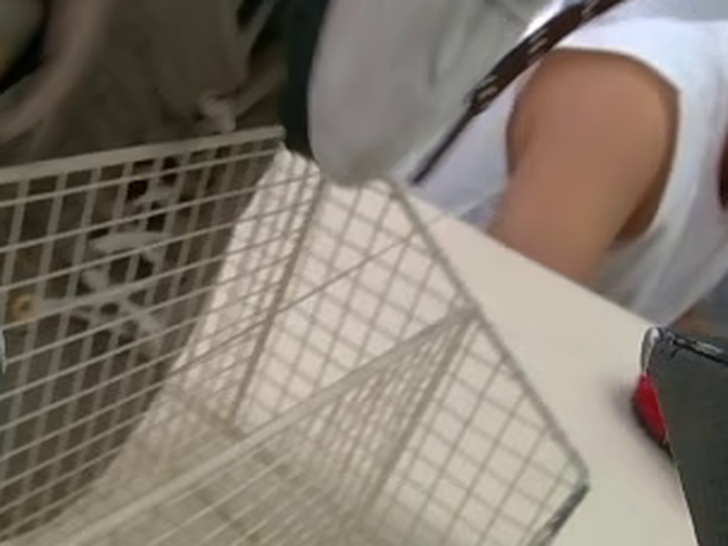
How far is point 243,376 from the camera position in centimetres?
40.2

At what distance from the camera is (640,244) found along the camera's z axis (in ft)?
3.169

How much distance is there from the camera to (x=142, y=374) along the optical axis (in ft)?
1.055

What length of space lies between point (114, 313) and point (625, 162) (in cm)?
69.5

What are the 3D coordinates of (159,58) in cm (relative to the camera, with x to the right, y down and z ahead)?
(-5.5, -5.8, 25.2)

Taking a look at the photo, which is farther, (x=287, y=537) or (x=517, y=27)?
(x=287, y=537)

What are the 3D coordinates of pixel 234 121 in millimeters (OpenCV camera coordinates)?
(-38, -44, 275)

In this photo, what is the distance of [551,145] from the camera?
2.987 feet

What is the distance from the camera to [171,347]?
32.8cm

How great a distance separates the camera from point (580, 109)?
0.903 m

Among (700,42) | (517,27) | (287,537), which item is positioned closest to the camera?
(517,27)

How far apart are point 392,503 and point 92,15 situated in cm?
32.1

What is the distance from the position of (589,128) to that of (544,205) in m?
0.081

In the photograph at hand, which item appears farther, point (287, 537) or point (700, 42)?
point (700, 42)

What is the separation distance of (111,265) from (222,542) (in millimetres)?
160

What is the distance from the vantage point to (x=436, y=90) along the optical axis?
0.700ft

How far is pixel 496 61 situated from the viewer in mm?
219

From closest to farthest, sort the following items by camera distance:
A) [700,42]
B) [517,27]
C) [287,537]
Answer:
1. [517,27]
2. [287,537]
3. [700,42]

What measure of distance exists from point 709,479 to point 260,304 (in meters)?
0.301

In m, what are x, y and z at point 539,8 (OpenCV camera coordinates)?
(0.038, -0.059, 0.217)

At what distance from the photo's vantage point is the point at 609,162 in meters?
0.900

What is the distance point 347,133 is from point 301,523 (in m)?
0.236
